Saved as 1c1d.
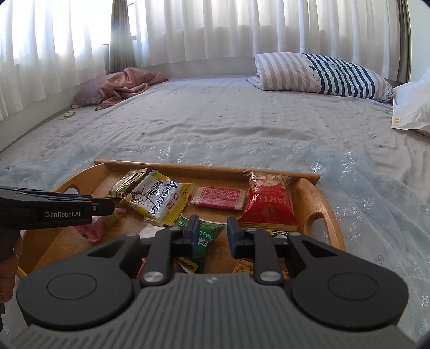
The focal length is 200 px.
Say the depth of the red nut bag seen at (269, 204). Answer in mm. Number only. 199
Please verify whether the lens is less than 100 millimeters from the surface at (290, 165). No.
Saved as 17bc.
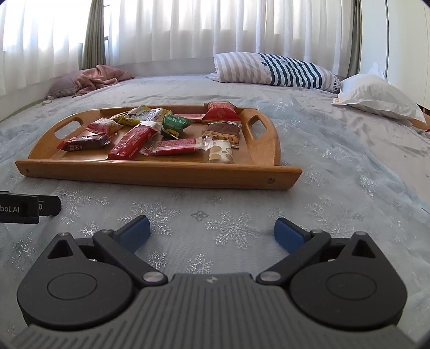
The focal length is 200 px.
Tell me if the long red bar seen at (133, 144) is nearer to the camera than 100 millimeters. No.
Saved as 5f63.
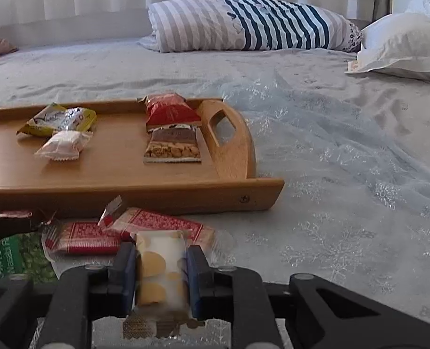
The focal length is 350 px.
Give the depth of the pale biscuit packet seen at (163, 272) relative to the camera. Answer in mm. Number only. 119
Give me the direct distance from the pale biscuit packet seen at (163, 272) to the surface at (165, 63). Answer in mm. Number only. 914
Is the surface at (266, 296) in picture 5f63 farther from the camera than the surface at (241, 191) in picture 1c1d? No.
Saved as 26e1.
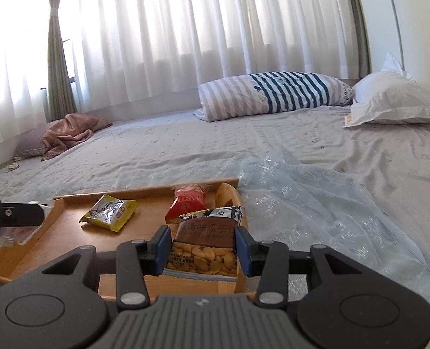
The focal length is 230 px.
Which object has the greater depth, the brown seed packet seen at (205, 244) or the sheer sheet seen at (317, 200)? sheer sheet
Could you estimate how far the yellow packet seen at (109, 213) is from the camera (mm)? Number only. 345
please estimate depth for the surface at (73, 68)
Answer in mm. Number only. 1470
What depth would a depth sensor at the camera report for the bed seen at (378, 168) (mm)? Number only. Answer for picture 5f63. 344
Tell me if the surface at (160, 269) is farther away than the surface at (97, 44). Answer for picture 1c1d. No.
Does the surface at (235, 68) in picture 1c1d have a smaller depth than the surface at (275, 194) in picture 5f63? No.
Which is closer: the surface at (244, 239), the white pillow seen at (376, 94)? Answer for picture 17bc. surface at (244, 239)
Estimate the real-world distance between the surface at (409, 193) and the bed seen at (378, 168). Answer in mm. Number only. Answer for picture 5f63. 53
